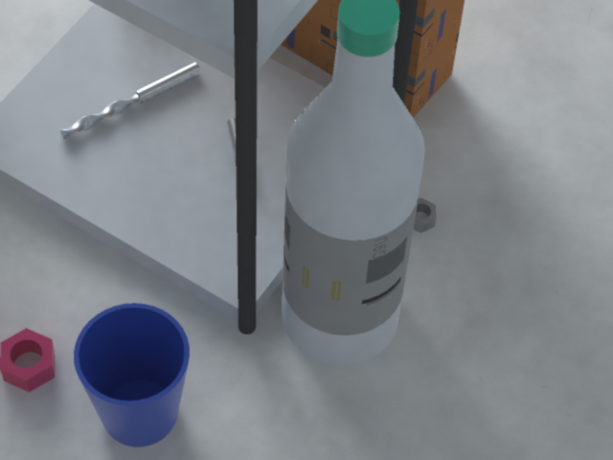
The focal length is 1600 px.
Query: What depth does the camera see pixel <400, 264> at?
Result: 94.0 centimetres
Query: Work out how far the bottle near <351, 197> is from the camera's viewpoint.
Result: 85.6 centimetres
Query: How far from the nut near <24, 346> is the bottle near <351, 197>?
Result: 26.7 centimetres
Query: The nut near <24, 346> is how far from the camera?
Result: 100.6 centimetres
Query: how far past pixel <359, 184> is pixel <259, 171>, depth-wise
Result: 22.2 centimetres
